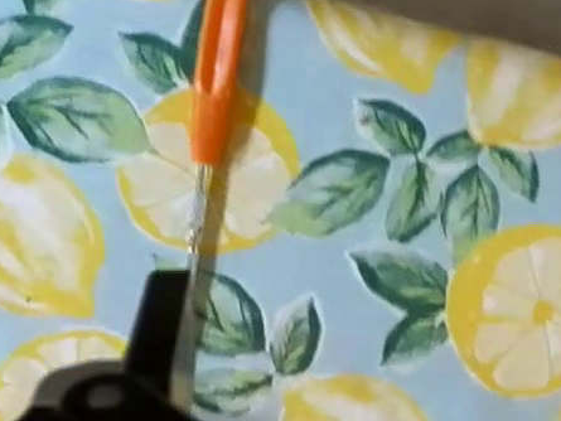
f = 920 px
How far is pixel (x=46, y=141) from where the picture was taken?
39.8 cm.

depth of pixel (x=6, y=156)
Somewhere near 40.0 cm.

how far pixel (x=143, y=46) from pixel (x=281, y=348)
Looks like 14.6 cm.

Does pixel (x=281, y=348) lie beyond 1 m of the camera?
no

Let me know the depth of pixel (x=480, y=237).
About 40.0 cm from the camera.

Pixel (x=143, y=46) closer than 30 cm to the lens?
no

